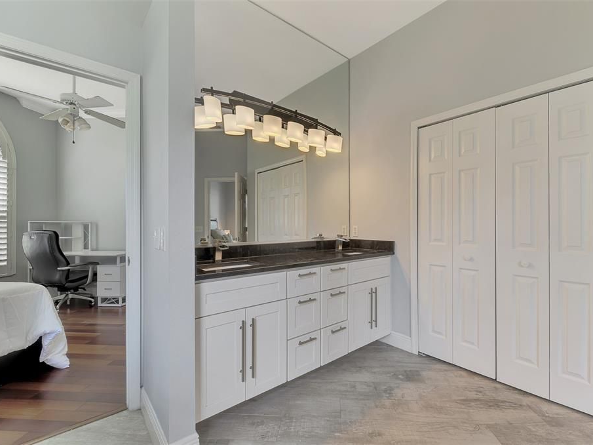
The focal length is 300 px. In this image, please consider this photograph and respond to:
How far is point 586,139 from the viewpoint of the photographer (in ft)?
5.43

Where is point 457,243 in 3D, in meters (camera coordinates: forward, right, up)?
(2.28, 1.25, -0.16)

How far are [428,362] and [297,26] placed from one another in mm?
3048

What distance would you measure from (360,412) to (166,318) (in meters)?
1.26

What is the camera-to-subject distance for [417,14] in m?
2.49

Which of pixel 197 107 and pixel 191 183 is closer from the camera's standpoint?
pixel 191 183

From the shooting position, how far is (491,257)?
209 centimetres

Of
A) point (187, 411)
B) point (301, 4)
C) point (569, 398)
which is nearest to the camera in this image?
point (187, 411)

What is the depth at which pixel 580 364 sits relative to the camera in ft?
5.54

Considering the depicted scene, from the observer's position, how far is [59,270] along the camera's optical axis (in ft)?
13.1

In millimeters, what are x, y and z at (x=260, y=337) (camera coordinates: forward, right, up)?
(1768, -208, -671)

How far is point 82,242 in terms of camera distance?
15.8 ft

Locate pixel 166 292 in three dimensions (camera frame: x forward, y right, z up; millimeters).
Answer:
(1407, -595, -323)

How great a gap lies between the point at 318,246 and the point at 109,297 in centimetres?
340

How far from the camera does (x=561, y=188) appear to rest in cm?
175

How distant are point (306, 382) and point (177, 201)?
157 centimetres

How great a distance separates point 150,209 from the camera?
1743 millimetres

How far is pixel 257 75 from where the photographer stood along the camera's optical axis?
8.28 feet

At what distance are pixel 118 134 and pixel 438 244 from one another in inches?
198

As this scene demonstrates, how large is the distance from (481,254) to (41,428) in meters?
2.92

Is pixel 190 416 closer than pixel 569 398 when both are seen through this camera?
Yes

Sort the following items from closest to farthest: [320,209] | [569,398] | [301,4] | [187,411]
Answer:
[187,411] → [569,398] → [301,4] → [320,209]

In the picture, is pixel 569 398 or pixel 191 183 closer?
pixel 191 183
